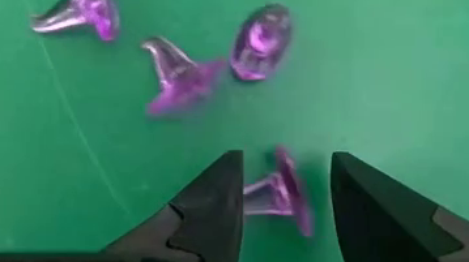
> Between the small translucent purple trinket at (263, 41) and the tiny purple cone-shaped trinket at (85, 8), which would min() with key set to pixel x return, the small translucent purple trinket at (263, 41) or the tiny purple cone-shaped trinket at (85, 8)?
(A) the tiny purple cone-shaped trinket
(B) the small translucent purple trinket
(A) the tiny purple cone-shaped trinket
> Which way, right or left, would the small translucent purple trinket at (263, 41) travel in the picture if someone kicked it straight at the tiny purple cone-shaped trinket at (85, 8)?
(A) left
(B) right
(A) left
